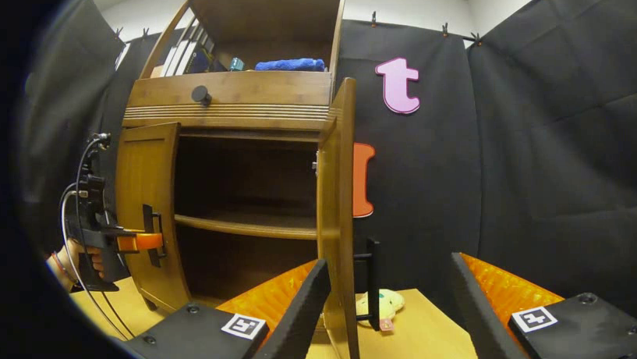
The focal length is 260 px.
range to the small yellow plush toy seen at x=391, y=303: 742 mm
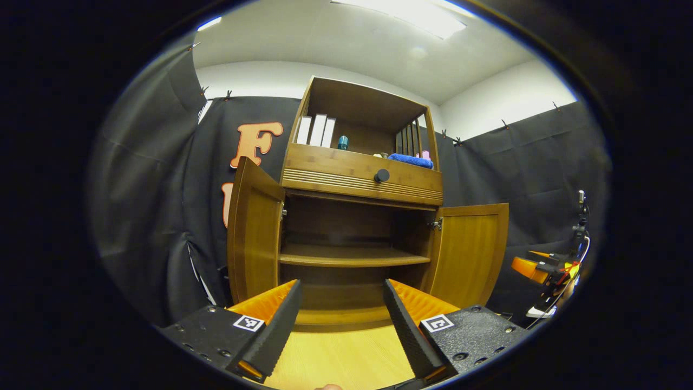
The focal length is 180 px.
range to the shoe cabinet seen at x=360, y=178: 520 mm
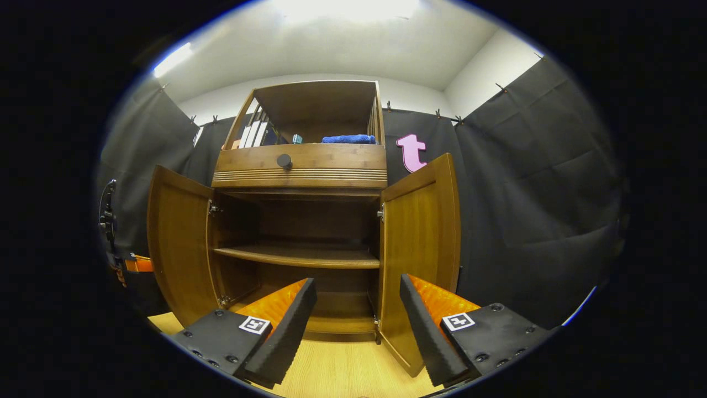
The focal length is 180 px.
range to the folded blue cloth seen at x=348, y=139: 554 mm
